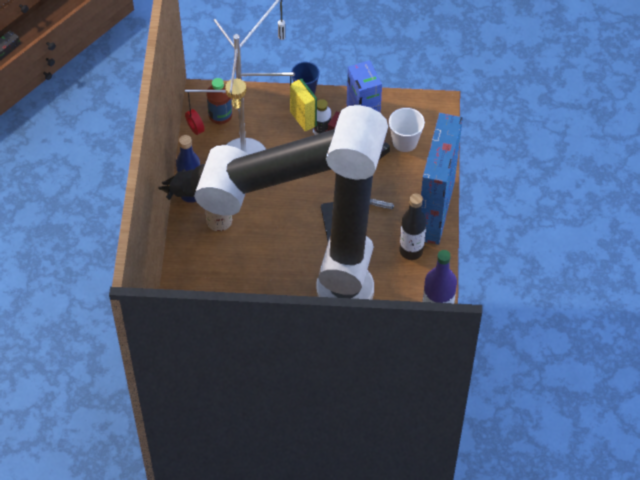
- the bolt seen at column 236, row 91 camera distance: 3.7 m.
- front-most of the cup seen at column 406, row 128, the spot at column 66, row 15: The cup seen at column 406, row 128.
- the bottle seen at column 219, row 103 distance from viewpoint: 4.2 m.
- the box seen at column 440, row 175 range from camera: 3.9 m.
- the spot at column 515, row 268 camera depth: 5.2 m.
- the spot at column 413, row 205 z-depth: 3.9 m.
